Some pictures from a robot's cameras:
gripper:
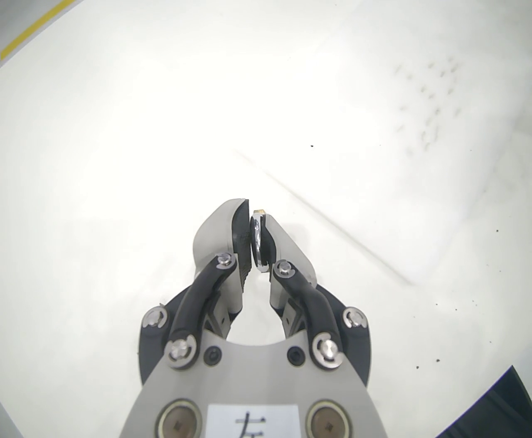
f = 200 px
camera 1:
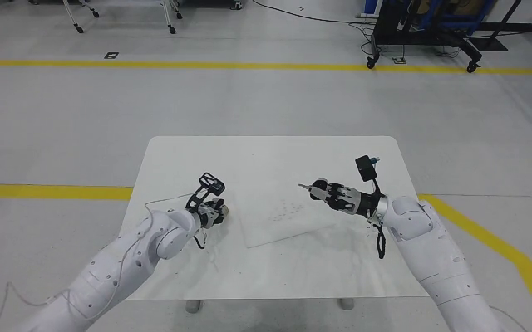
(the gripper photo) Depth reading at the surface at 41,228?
approximately 0.173 metres
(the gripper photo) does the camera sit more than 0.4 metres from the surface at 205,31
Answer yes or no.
no
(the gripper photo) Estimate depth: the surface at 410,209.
approximately 0.170 metres
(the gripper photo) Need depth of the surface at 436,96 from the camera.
approximately 0.175 metres
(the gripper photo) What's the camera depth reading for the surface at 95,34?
approximately 0.187 metres
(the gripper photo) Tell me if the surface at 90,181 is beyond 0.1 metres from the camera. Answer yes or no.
yes
